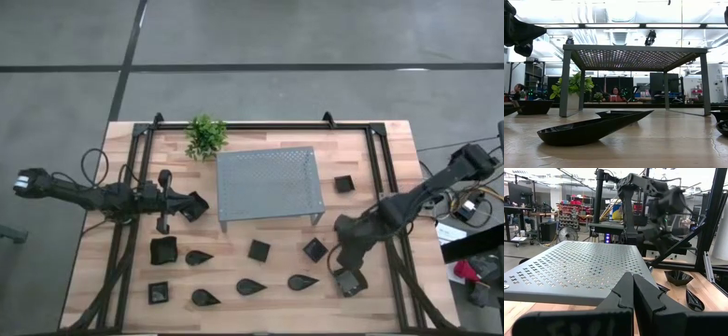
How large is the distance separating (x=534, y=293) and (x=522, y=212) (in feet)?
12.81

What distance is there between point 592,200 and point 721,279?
13.380ft

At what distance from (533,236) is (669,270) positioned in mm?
3692

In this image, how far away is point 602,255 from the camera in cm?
34.3

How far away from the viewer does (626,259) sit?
0.32 m

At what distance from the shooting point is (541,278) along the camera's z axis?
0.704 feet

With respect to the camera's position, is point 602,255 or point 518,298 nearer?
point 518,298

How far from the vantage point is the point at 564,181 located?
4233 mm

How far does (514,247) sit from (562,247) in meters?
3.35

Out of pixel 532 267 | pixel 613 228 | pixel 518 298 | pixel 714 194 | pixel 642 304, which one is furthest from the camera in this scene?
pixel 613 228

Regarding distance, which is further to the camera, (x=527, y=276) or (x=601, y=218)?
(x=601, y=218)

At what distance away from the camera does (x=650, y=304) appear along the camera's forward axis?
0.212 feet

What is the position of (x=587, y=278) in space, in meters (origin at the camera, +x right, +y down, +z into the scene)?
(-0.041, 0.038, 0.225)

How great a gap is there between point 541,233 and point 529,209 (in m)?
0.59

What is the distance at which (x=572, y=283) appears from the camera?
0.21 m

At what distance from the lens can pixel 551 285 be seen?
19.7cm

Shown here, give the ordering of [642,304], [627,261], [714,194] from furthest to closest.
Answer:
[714,194] > [627,261] > [642,304]

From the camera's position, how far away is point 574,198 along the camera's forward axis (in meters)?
4.29

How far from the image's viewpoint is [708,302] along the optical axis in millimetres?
483

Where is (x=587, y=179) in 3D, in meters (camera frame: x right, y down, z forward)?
(-0.789, -2.005, 4.227)

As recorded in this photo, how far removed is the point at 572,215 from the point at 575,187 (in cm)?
90.4

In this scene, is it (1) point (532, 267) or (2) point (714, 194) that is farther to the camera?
(2) point (714, 194)

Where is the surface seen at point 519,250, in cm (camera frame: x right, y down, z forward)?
(-186.2, -2.2, 296.4)
